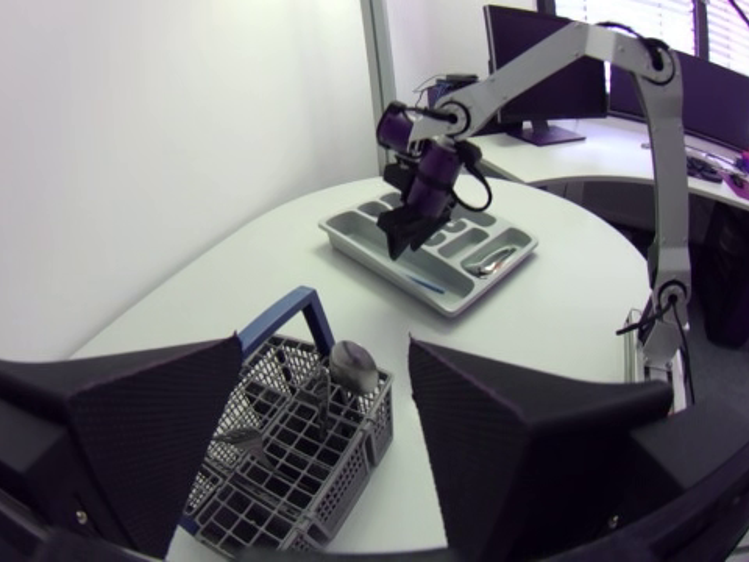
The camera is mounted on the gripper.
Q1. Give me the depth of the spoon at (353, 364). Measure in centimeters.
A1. The spoon at (353, 364) sits about 24.4 cm away.

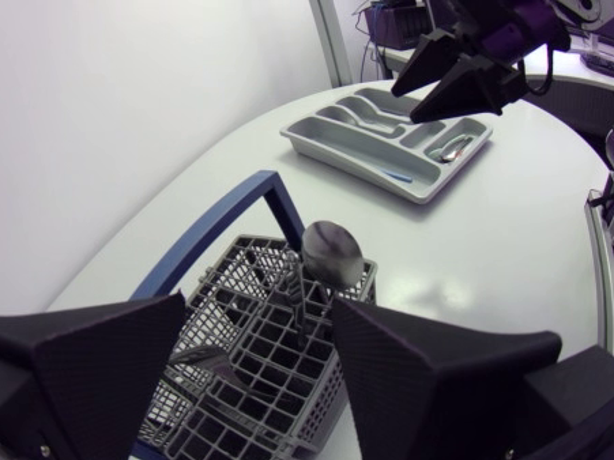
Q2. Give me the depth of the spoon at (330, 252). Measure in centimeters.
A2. The spoon at (330, 252) sits about 17.6 cm away.

